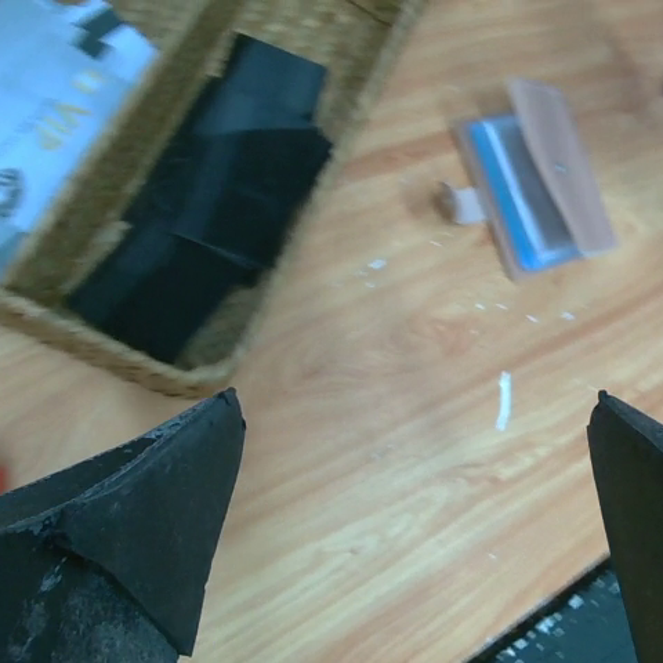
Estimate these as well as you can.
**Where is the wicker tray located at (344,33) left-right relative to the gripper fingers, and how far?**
4.5 centimetres left.

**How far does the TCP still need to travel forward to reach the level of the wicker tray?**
27.6 centimetres.

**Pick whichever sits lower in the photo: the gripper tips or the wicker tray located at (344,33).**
The gripper tips.

